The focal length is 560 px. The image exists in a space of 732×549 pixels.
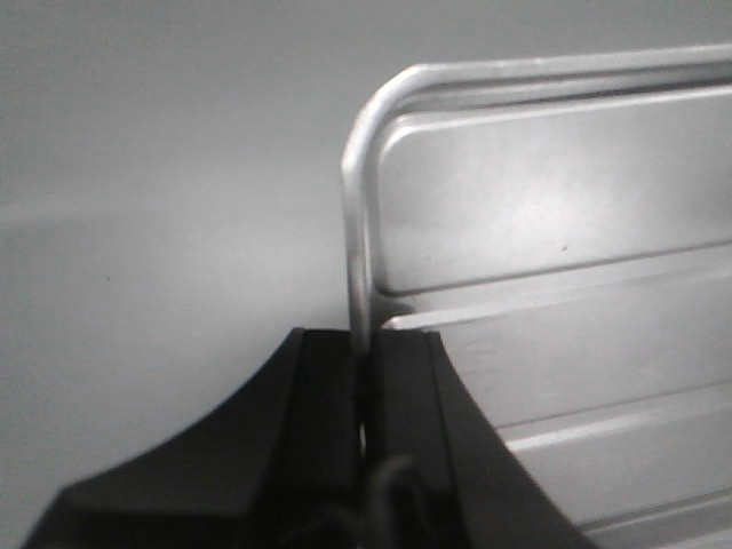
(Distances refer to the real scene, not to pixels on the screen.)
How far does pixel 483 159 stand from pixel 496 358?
0.054m

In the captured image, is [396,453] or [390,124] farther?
[390,124]

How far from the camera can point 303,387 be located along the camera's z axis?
94mm

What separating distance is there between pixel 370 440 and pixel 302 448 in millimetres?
13

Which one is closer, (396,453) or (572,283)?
(396,453)

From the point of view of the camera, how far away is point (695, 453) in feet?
0.562

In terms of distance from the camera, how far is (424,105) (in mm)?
132

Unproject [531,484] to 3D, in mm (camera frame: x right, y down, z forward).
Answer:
(22, 29, 70)

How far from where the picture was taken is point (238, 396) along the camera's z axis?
3.46 inches

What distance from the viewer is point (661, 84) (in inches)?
5.66

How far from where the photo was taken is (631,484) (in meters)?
0.170

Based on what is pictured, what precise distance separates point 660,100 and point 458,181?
5.6 centimetres

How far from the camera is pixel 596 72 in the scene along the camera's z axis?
0.450ft

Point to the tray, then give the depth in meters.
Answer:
(549, 229), 0.149 meters

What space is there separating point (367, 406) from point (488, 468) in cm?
2.7

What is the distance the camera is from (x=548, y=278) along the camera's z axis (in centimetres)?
15.2

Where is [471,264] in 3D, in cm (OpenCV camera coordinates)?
(3.1, 0.4, 14.7)
